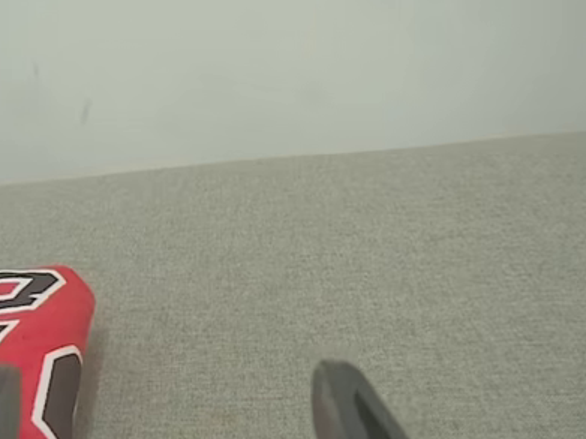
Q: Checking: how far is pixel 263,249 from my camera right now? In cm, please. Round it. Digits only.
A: 33
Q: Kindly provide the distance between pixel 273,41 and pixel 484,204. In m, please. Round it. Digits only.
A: 0.27
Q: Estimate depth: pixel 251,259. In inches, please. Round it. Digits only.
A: 13
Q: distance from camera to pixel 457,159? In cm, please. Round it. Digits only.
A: 45
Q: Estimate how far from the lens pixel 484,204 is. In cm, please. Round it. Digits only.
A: 38
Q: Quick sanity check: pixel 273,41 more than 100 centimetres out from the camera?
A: No.
